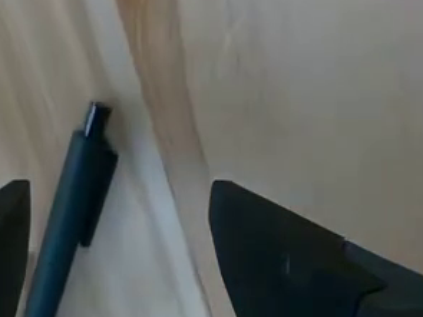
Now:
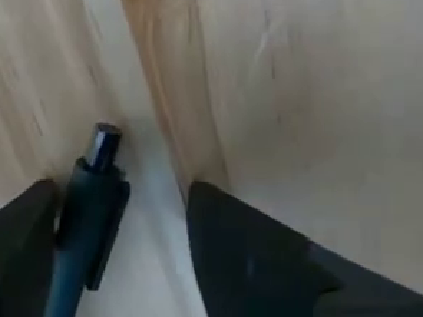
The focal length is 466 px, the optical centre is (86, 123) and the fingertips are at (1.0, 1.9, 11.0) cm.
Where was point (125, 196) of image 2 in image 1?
[113, 163]
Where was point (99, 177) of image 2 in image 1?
[92, 143]
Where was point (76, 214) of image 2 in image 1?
[71, 177]
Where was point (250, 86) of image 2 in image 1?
[219, 76]
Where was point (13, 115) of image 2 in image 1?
[25, 94]
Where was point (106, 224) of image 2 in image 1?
[97, 187]
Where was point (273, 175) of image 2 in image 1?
[238, 151]
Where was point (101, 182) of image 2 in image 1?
[93, 148]
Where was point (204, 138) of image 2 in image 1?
[182, 118]
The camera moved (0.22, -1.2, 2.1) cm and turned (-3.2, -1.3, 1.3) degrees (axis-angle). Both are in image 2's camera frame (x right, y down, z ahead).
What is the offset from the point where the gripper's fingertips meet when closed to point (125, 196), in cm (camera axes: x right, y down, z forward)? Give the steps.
Same point in image 1: (113, 163)
Lens distortion: small
Corrected for the turn = (113, 163) rotated by (3.2, 1.3, -1.3) degrees = (124, 136)
Disparity in y = 136 - 196 = -60 px
Pixels from centre = 136 - 123 = 13 px
Depth = (focal length * move down - pixels from centre * move ahead) / disparity = (466 * (-1.2) - 13 * 2.1) / (-60) = (-559.2 - 27.3) / (-60) = -586.5 / (-60) = 9.8 cm
Right of the camera = (x - centre x) * depth / focal length = (125 - 86) * 9.8 / 466 = 0.8 cm
Down from the camera = (y - centre y) * depth / focal length = (196 - 123) * 9.8 / 466 = 1.5 cm
From the fingertips = (right, down, depth) - fingertips = (0.8, 1.5, 9.8) - (1.0, 1.9, 11.0) = (-0.2, -0.4, -1.2) cm
Is that point where the fingertips would close? yes
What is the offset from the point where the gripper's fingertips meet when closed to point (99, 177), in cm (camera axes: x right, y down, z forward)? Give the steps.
Same point in image 1: (92, 143)
Lens distortion: small
Corrected for the turn = (92, 143) rotated by (3.2, 1.3, -1.3) degrees = (103, 117)
Disparity in y = 117 - 177 = -60 px
Pixels from centre = 117 - 123 = -6 px
Depth = (focal length * move down - pixels from centre * move ahead) / disparity = (466 * (-1.2) - (-6) * 2.1) / (-60) = (-559.2 - (-12.6)) / (-60) = -546.6 / (-60) = 9.1 cm
Right of the camera = (x - centre x) * depth / focal length = (99 - 86) * 9.1 / 466 = 0.3 cm
Down from the camera = (y - centre y) * depth / focal length = (177 - 123) * 9.1 / 466 = 1.1 cm
From the fingertips = (right, down, depth) - fingertips = (0.3, 1.1, 9.1) - (1.0, 1.9, 11.0) = (-0.7, -0.8, -1.9) cm
Is that point where the fingertips would close? maybe
